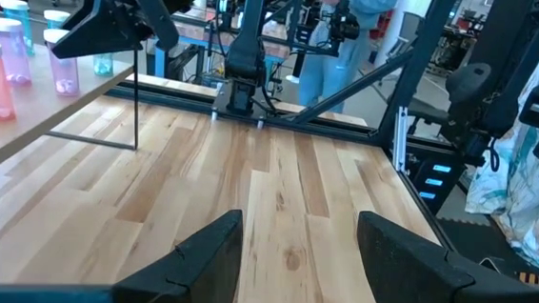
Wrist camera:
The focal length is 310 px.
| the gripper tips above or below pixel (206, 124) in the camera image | below |
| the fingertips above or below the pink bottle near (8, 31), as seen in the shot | below |
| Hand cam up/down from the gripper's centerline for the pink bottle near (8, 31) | up |
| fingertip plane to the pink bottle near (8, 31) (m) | 0.24 |
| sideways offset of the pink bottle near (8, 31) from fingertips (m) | left 0.28 |
